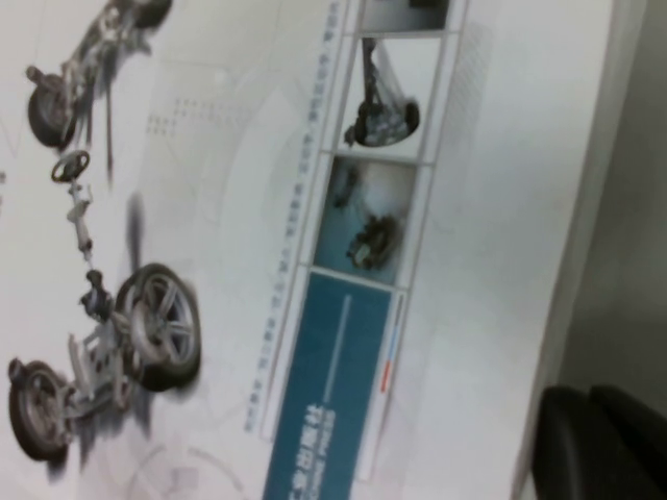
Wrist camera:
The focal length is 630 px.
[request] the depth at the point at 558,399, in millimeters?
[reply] 108 mm
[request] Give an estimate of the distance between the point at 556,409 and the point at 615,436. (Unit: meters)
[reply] 0.012 m
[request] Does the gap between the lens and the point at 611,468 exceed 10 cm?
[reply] nope
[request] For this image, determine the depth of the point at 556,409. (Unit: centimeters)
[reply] 10.5 cm
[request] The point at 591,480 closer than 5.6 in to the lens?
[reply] yep
